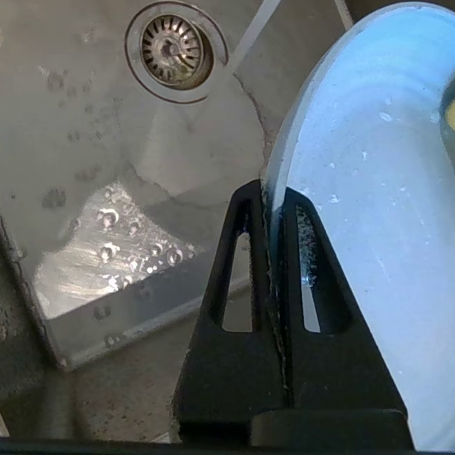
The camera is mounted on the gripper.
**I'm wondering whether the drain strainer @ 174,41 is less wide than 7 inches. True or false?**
True

